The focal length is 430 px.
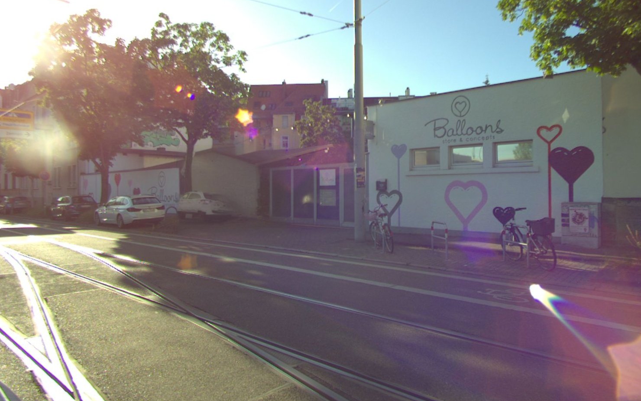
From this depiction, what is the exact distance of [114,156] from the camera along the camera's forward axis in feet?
88.2

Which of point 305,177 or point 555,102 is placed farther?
point 305,177

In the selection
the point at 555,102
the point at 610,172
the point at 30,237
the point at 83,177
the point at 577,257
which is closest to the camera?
the point at 577,257

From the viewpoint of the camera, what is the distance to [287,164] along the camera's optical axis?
19687 mm

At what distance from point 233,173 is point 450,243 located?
39.0ft

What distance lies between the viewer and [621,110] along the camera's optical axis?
373 inches

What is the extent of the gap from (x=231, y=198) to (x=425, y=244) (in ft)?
37.4

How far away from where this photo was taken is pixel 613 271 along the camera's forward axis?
24.5ft

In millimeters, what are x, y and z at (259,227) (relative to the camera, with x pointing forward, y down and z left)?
(18064, 1074, 2499)

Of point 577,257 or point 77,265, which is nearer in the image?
point 577,257

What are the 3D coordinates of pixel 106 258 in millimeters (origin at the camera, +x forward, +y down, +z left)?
(10594, 1313, 5021)

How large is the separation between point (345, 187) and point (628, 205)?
8.80 metres

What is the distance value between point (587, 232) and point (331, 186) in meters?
8.77

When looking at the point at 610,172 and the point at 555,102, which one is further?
the point at 555,102

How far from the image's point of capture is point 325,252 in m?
11.4

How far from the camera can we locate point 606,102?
380 inches

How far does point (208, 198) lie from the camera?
21.9 meters

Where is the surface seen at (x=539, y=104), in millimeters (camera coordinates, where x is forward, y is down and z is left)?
(10712, -2397, -5641)

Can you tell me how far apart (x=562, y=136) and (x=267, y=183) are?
1171 cm

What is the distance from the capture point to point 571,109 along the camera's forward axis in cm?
1018

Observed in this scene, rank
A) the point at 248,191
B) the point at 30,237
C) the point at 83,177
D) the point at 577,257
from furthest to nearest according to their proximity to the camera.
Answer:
1. the point at 83,177
2. the point at 248,191
3. the point at 30,237
4. the point at 577,257

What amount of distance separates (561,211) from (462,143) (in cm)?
322

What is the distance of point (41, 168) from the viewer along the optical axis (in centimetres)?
3422
